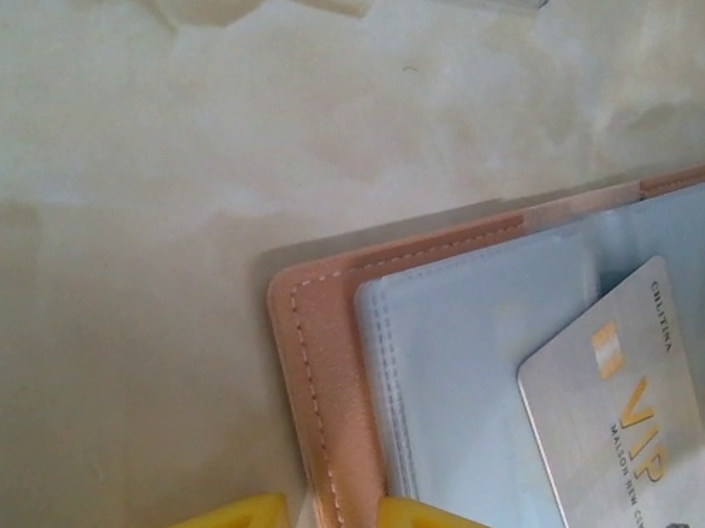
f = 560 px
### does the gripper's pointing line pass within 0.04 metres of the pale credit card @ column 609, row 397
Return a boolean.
false

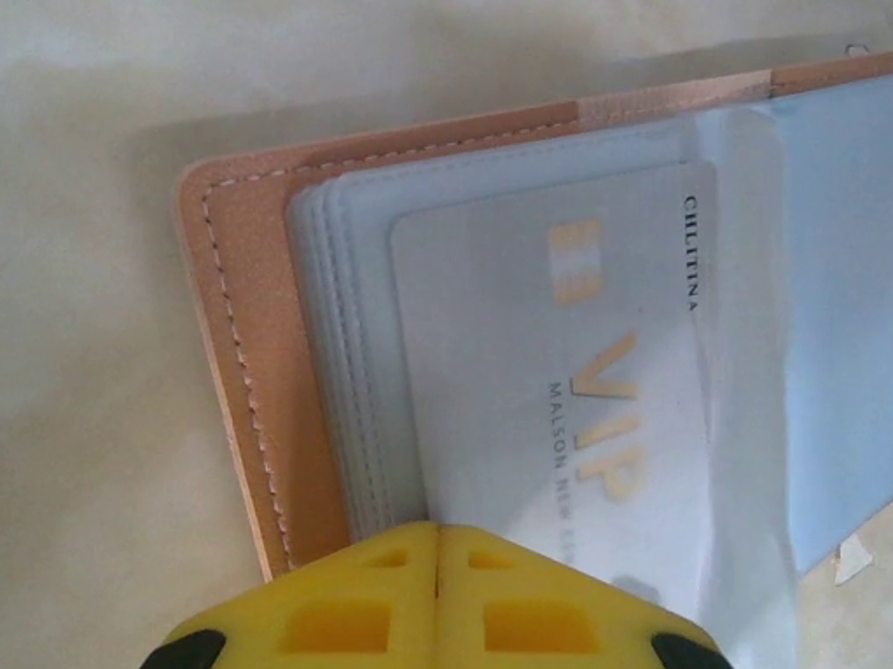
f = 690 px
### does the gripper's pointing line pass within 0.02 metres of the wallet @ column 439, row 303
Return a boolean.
false

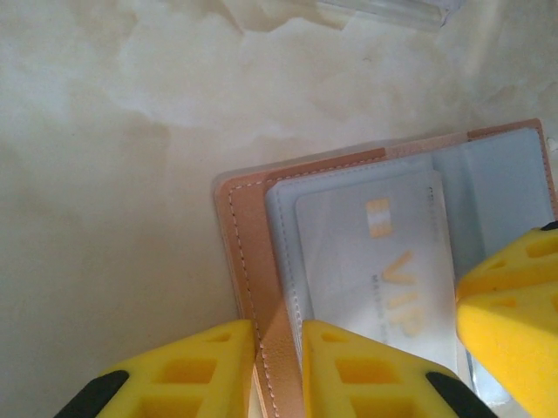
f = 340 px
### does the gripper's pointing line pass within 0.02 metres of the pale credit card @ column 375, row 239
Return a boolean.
false

